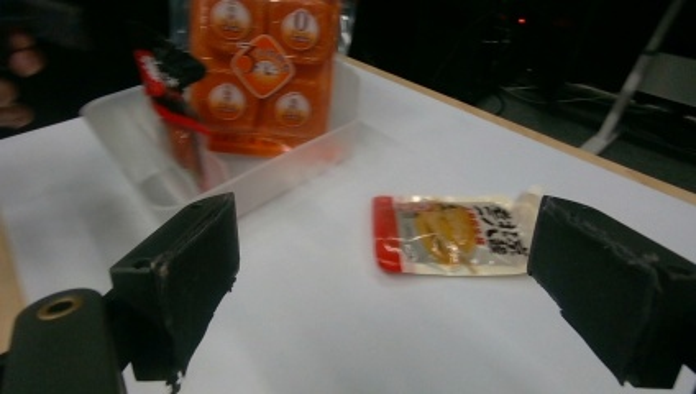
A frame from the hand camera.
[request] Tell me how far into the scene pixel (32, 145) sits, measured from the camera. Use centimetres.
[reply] 44 cm
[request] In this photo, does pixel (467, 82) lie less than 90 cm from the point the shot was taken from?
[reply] no
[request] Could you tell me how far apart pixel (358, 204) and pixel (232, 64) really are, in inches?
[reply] 8 in
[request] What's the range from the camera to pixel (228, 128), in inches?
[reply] 15 in
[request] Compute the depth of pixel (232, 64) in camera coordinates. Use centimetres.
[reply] 36 cm
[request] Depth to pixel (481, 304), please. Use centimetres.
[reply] 27 cm
